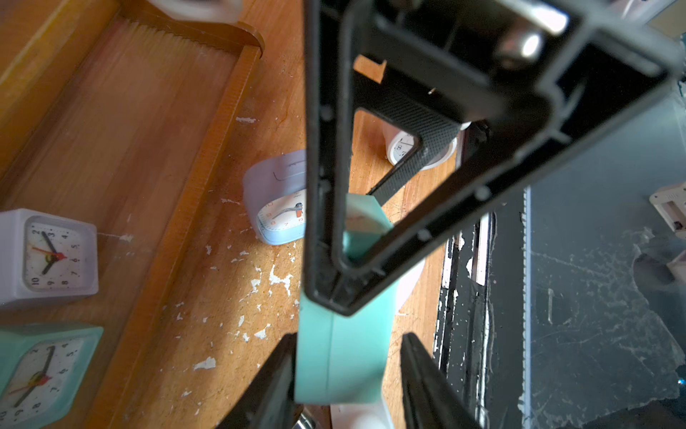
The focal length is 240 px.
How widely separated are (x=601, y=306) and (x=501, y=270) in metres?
0.16

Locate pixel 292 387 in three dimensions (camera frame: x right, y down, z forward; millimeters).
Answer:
(-19, 59, 84)

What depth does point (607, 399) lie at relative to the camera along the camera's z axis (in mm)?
298

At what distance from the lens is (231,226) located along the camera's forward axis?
0.866 ft

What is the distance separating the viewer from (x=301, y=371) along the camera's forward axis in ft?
0.27

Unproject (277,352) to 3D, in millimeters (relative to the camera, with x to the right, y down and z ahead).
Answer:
(-23, 46, 80)

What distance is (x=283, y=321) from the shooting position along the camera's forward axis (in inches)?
9.77

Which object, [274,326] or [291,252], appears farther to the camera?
[291,252]

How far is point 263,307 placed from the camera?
0.814 ft

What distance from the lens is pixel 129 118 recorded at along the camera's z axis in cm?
27.3

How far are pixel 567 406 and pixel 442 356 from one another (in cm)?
16.6

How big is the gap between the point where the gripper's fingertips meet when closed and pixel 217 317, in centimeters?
19.8

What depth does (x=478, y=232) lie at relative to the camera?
330mm

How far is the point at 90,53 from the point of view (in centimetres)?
28.5

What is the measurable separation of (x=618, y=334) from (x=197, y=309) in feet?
1.75

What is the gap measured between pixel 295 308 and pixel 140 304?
0.14 metres

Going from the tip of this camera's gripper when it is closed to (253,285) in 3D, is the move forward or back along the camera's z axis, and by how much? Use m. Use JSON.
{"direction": "forward", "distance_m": 0.157}

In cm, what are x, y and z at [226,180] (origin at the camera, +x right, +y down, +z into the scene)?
(-13.9, -2.9, 27.7)

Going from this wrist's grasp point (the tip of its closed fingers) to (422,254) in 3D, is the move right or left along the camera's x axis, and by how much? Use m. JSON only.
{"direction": "right", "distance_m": 0.021}

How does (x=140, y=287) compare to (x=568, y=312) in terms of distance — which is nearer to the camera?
(x=140, y=287)

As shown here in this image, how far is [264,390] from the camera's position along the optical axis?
6.5 centimetres

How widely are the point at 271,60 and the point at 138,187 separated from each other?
22.5cm

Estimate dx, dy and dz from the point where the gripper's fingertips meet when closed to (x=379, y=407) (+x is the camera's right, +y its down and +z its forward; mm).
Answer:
(24, 88, 83)

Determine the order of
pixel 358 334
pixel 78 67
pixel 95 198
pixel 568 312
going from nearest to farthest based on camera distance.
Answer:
pixel 358 334 → pixel 95 198 → pixel 78 67 → pixel 568 312

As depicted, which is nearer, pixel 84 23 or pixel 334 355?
pixel 334 355

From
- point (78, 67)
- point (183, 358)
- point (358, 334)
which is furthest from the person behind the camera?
point (78, 67)

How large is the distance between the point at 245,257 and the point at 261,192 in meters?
0.10
